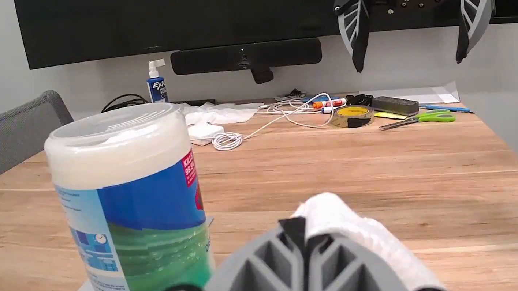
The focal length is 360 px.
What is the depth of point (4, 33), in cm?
123.7
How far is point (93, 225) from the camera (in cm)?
23.4
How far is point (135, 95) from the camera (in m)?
1.259
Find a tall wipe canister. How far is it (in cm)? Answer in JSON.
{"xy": [122, 168], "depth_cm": 22.8}
